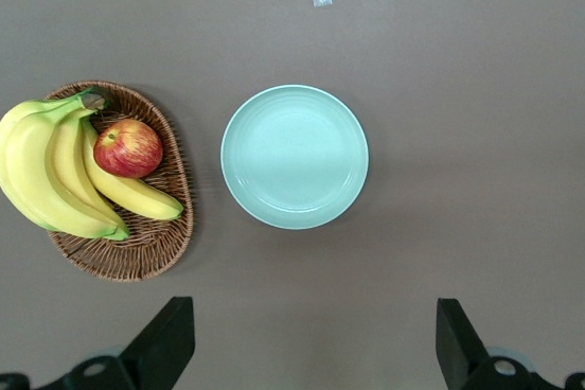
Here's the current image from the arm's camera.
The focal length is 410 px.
Input: fingertips to the pale mint-green plate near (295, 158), forward component along the tool axis only?
Output: 41.0 cm
Input: Could you tell me the side and height adjustment to line the gripper up with the pale mint-green plate?
Output: left: 5.6 cm, then up: 1.7 cm
